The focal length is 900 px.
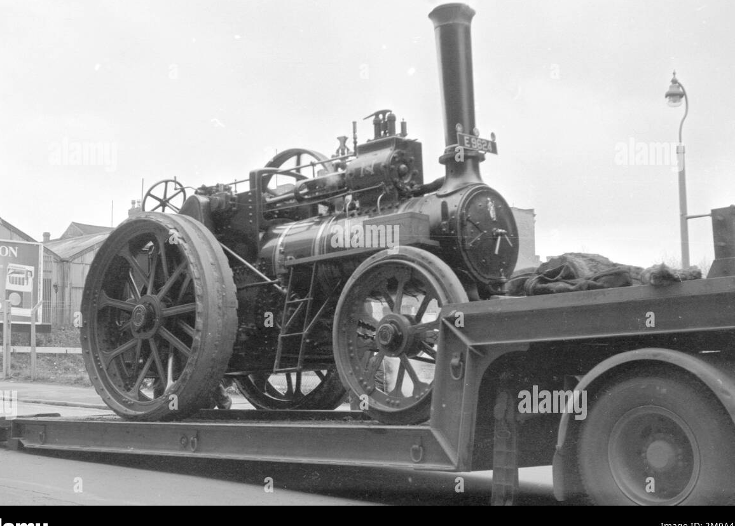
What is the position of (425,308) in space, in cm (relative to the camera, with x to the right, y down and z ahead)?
(41, 32, 636)

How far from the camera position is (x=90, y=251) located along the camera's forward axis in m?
47.6

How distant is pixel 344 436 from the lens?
625 cm

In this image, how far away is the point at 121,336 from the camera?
9021 mm

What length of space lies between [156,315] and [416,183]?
2.75 meters

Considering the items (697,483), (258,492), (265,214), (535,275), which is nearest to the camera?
(697,483)

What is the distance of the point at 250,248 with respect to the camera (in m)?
8.57

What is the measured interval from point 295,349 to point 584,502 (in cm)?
361

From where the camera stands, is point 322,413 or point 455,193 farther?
point 322,413

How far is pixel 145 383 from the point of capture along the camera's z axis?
33.2 feet

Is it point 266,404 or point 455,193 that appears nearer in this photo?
point 455,193

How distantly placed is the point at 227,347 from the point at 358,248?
5.05ft

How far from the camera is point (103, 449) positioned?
8.06 metres

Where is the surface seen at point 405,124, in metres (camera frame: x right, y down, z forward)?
(0.31, -1.14, 7.38)

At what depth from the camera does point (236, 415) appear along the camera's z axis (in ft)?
29.0

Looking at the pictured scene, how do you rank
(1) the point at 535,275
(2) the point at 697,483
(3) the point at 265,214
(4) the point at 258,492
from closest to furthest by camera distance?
1. (2) the point at 697,483
2. (1) the point at 535,275
3. (4) the point at 258,492
4. (3) the point at 265,214

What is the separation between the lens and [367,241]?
6.99 m

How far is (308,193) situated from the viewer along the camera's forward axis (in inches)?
317

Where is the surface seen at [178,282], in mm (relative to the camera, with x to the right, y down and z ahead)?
(-1779, 185, 8432)

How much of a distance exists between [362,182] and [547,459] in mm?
2620

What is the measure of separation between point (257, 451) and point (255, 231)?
2.43m

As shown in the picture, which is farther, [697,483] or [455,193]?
[455,193]

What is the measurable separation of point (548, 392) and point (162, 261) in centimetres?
421
